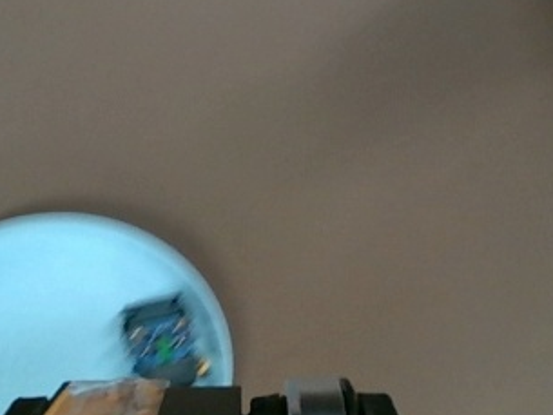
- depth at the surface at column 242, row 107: 0.375 m
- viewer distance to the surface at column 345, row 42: 0.383 m
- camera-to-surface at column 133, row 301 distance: 0.379 m
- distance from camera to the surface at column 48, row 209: 0.358 m
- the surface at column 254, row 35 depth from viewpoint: 0.368 m
